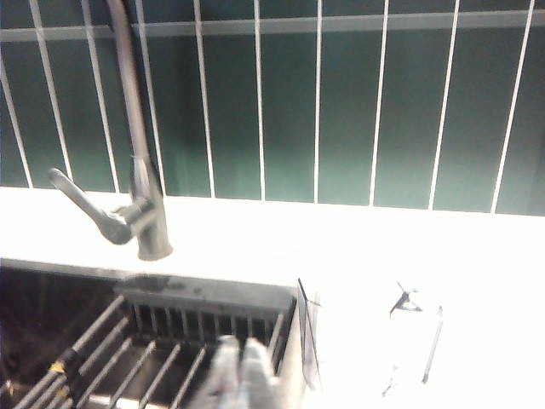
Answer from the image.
<question>Which way to the faucet from the tool tip, left or right?</question>
<answer>left</answer>
<question>Along the approach vector, what's the offset from the TCP to the faucet in inches?</question>
<answer>12.9</answer>
